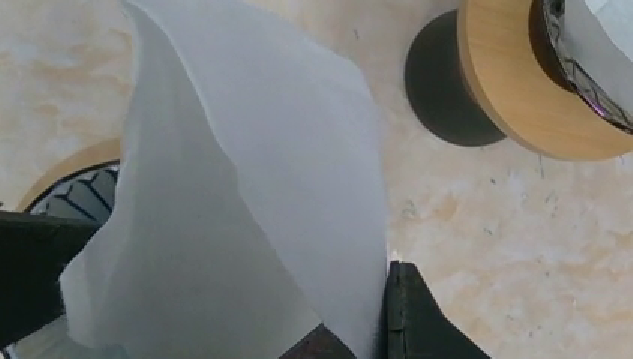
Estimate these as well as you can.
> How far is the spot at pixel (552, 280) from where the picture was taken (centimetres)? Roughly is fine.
Looks like 43 centimetres.
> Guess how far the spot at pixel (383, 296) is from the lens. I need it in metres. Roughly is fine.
0.12 metres or so.
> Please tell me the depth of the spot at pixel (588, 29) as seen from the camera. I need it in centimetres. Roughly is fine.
It's 21 centimetres away.
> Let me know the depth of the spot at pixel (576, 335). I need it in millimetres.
The depth is 438 millimetres.
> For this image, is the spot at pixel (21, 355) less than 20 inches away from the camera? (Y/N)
Y
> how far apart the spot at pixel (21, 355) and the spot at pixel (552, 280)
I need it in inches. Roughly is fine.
About 13 inches, straight-line.
